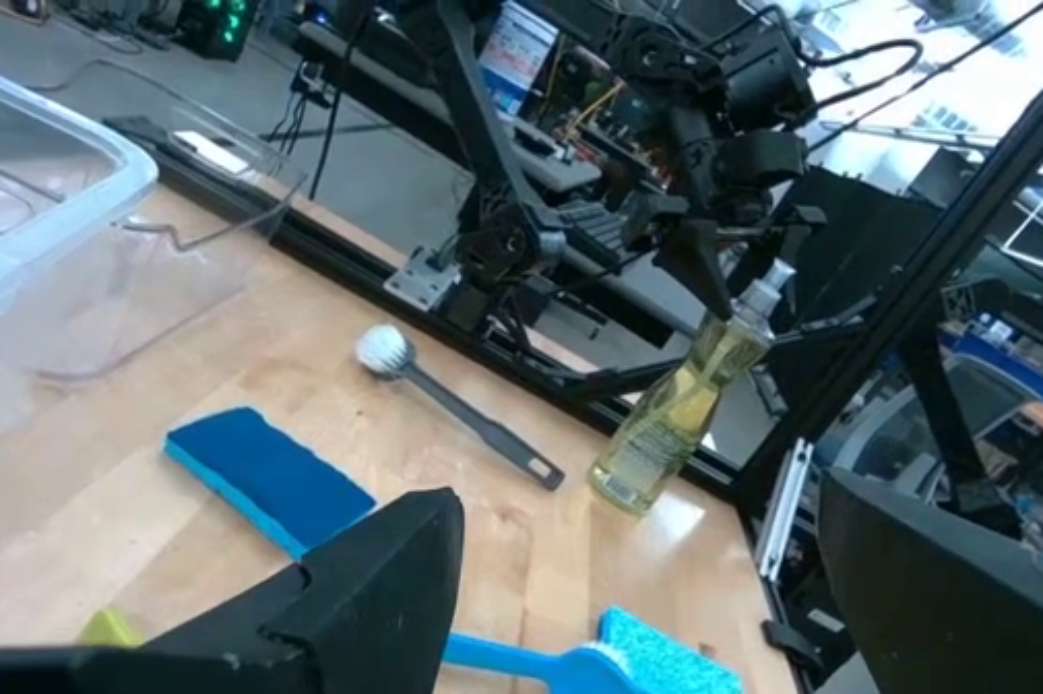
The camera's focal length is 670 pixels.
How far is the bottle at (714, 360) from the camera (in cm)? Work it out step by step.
Real size ≈ 24.7 cm
Edges: (611, 501), (785, 265)
Size in pixels = sqrt((785 - 611)^2 + (501 - 265)^2) = 293 px
Depth = focal length * real size / size in pixels = 670 * 24.7 / 293 = 56.5 cm
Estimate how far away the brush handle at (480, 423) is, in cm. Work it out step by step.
Real size ≈ 15.6 cm
Edges: (407, 369), (559, 482)
Size in pixels = sqrt((559 - 407)^2 + (482 - 369)^2) = 189 px
Depth = focal length * real size / size in pixels = 670 * 15.6 / 189 = 55.3 cm
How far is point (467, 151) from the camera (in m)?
0.659
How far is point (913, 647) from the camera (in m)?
0.080
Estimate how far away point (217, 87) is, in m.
4.266
